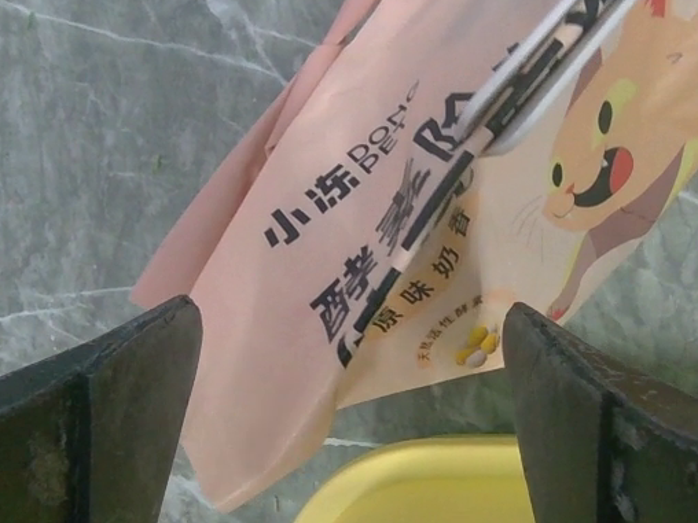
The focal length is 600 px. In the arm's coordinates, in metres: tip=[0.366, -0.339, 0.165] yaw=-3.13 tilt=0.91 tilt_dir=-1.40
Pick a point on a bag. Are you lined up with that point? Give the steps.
Bag: pixel (357, 246)
Where the gripper would land if it went straight down: (358, 309)
Error right in the picture ≈ -0.004 m
Error up in the picture ≈ 0.017 m
Picture right, in the arm's axes = (cos(yaw), sin(yaw)) = (cos(-3.13), sin(-3.13)) = (-1.000, -0.012)
Picture up, in the arm's axes = (-sin(yaw), cos(yaw)) = (0.012, -1.000)
Move = error right · picture right + error up · picture up = -0.004 · (-1.000, -0.012) + 0.017 · (0.012, -1.000) = (0.004, -0.017) m
New position = tip + move = (0.366, -0.339) + (0.004, -0.017) = (0.370, -0.356) m
Length of the move = √(0.004² + (-0.017)²) = 0.017 m
Lined up (within 0.02 m)? 0.017 < 0.02, so yes
